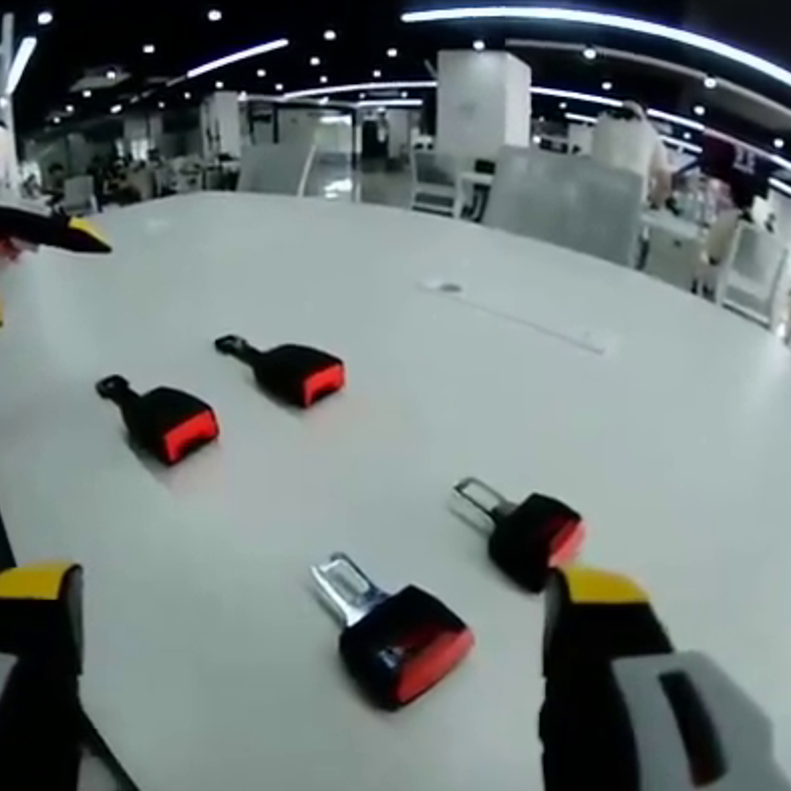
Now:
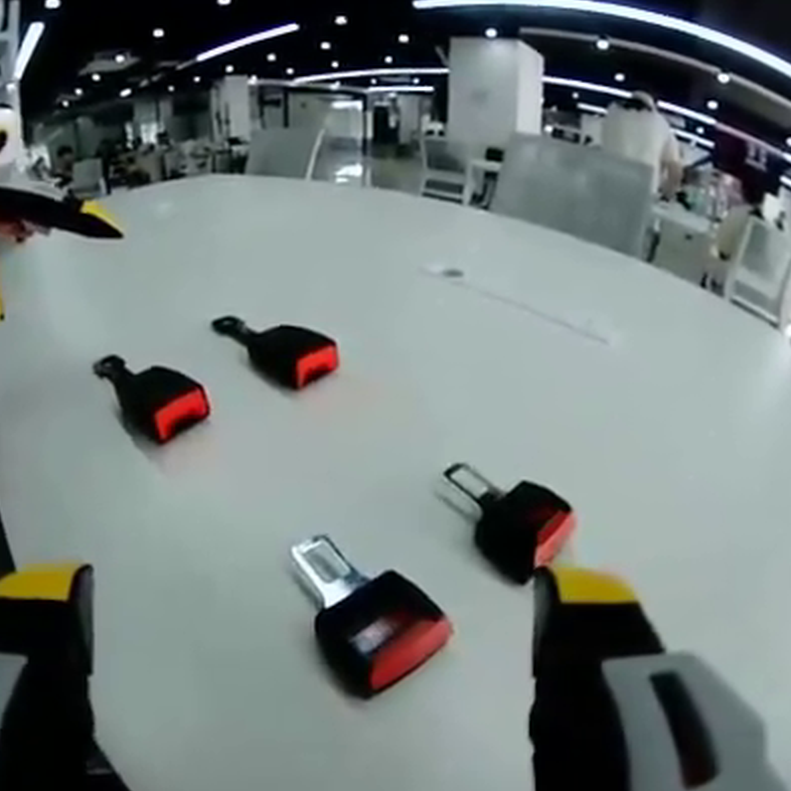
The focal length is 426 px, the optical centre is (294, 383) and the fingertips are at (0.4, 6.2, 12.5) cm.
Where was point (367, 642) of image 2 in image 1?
[393, 656]
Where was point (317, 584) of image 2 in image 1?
[338, 602]
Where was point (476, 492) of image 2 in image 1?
[487, 505]
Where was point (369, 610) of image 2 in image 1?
[393, 626]
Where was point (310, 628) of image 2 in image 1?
[334, 646]
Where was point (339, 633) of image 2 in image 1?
[365, 648]
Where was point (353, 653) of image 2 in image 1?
[379, 667]
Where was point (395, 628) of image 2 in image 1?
[420, 642]
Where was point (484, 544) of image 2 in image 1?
[498, 556]
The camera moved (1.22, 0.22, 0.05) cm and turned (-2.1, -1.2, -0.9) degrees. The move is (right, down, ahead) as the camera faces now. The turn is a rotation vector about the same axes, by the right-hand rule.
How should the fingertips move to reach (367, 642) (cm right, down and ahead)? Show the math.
Match in image 1: (393, 656)
Lens distortion: too large to triangulate
Depth ≈ 15.1 cm
Right of the camera ≈ 3.0 cm
Down from the camera ≈ 10.7 cm
From the fingertips = (right, down, depth) − fingertips = (3.0, 10.7, 15.1) − (0.4, 6.2, 12.5) = (2.6, 4.5, 2.6) cm
If I closed now, would that point be between the fingertips? no
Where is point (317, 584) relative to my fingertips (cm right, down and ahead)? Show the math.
Match in image 1: (338, 602)
Lens distortion: too large to triangulate
Depth ≈ 19.6 cm
Right of the camera ≈ 1.1 cm
Down from the camera ≈ 10.1 cm
From the fingertips = (right, down, depth) − fingertips = (1.1, 10.1, 19.6) − (0.4, 6.2, 12.5) = (0.7, 3.9, 7.1) cm
If I closed now, would that point be between the fingertips? no
